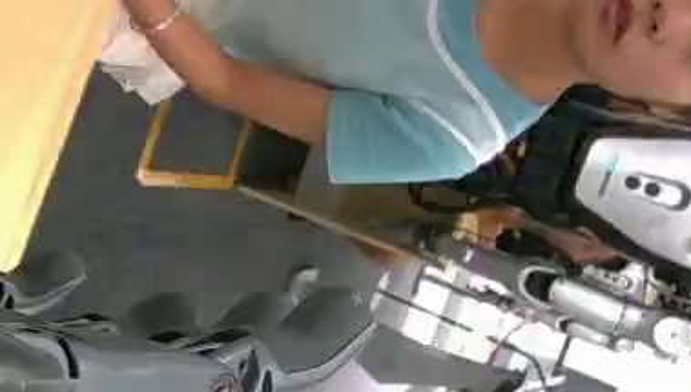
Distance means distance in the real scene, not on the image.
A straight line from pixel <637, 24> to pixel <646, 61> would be 4 cm long.
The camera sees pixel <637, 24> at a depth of 79 cm.
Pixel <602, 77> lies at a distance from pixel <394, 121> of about 20 cm.
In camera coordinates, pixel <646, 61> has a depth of 80 cm.
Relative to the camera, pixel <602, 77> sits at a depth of 83 cm.
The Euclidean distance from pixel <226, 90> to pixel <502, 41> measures 30 cm.
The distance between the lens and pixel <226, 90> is 90 cm.
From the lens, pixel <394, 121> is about 86 cm away.
